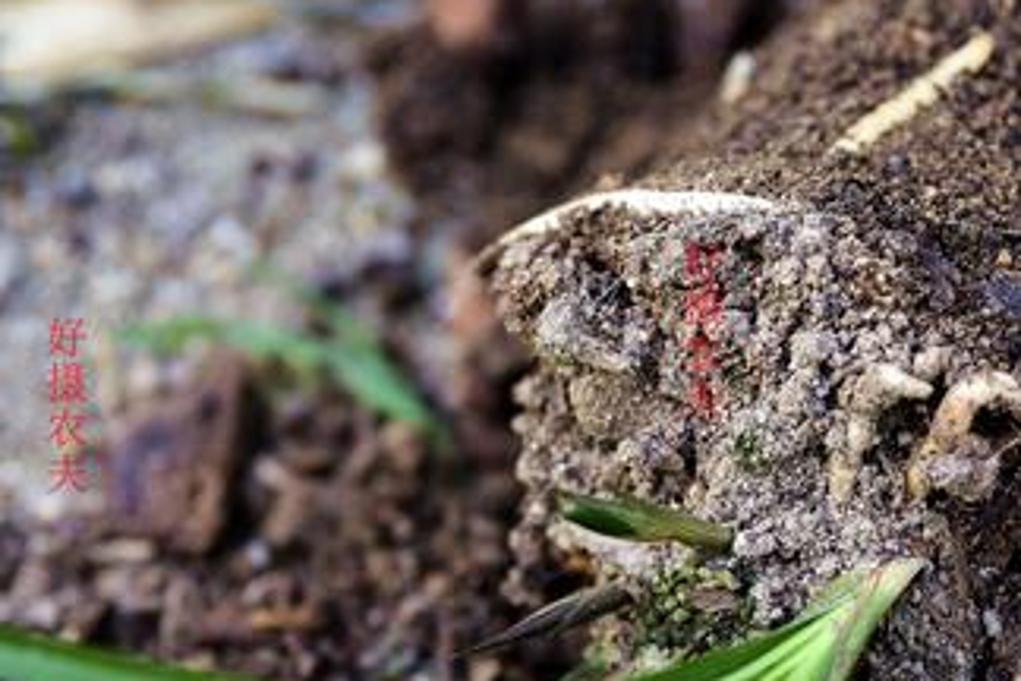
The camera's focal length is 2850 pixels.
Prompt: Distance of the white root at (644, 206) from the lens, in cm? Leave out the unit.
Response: 33

